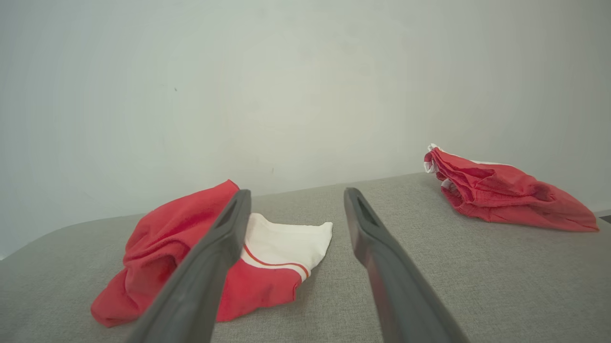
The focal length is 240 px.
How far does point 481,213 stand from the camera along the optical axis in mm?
292

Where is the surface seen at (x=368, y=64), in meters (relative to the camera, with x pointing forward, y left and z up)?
(0.525, -0.139, 0.283)

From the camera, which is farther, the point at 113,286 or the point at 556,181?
the point at 556,181

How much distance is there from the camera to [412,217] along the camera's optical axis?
0.32 m

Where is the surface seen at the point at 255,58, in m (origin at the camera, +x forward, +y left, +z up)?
(0.529, 0.119, 0.299)

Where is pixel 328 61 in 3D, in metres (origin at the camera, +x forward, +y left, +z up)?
(0.526, -0.047, 0.290)

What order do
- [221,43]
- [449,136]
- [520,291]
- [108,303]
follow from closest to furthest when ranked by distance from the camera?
[520,291] → [108,303] → [221,43] → [449,136]

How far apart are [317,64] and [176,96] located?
353 mm

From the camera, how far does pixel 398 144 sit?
59.1cm

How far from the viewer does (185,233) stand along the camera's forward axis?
0.23 m

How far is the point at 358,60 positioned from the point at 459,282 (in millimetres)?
486

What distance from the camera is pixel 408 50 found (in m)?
0.51

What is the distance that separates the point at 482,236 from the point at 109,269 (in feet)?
1.63

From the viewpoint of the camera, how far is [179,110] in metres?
0.58

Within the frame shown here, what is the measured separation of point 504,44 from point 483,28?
62 mm

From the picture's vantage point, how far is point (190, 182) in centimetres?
65.6

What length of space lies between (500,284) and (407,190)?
203 millimetres

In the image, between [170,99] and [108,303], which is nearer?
[108,303]

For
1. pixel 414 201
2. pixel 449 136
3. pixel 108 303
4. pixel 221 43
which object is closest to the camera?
pixel 108 303

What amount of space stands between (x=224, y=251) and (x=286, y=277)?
5.54 inches

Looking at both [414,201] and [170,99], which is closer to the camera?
[414,201]

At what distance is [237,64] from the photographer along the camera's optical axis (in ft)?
1.76

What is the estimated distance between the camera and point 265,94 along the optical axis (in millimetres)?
558
